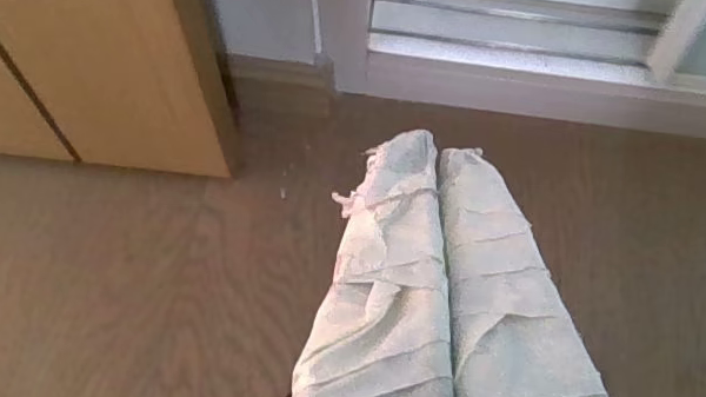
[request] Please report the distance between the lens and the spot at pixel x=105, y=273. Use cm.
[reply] around 75.9 cm
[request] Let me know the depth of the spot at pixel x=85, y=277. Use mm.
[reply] around 756 mm
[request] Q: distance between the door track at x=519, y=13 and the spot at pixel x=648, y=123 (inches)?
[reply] around 7.2 in
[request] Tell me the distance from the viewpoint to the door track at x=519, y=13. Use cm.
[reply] around 80.5 cm
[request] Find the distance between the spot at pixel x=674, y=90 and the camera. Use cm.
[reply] around 77.0 cm
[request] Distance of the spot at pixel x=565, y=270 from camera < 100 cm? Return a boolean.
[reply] true
